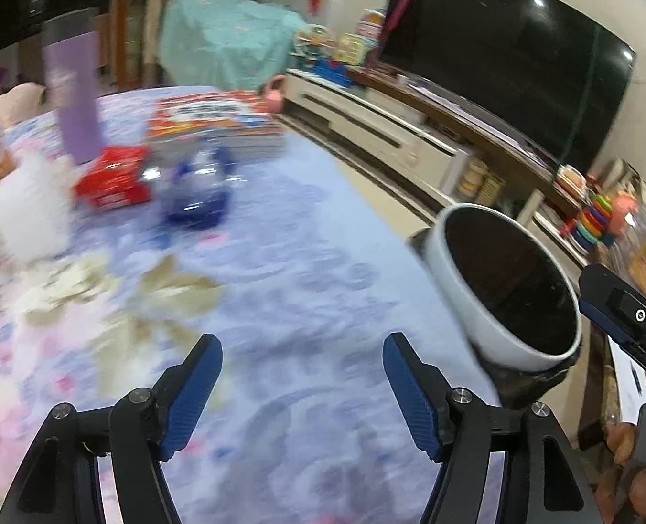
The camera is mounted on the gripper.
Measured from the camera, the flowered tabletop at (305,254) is twenty-two centimetres away.
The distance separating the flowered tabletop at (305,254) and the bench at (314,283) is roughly three centimetres.
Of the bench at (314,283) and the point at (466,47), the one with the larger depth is the point at (466,47).
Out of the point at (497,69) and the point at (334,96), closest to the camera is the point at (497,69).
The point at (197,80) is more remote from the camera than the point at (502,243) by one hundred five centimetres.
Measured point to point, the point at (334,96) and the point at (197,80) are eighty-two centimetres apart.
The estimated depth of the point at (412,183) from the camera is one hundred twenty-nine centimetres.
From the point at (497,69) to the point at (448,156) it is forty-nine centimetres.
